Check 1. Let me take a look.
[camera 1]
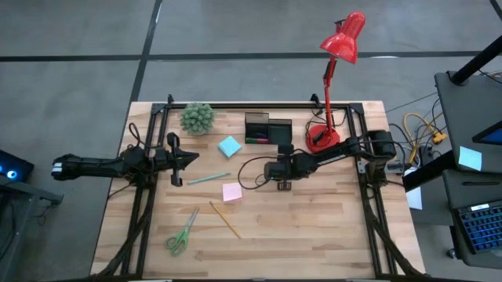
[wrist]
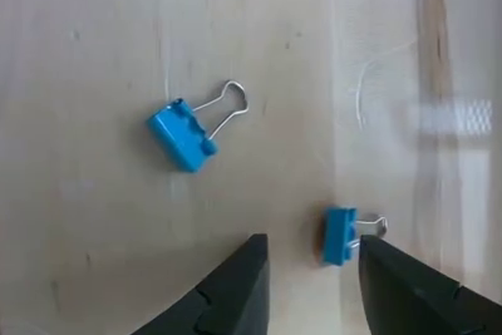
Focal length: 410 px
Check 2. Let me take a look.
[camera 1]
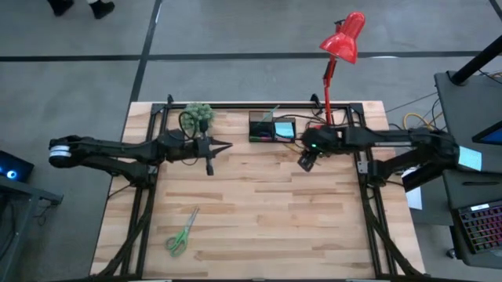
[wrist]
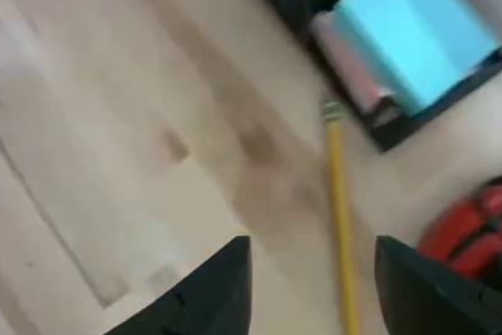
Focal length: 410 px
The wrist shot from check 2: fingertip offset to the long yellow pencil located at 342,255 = 2.1 centimetres to the right, 6.5 centimetres down and 10.7 centimetres forward
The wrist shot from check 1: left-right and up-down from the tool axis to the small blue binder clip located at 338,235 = 0.4 centimetres to the right and 0.2 centimetres up
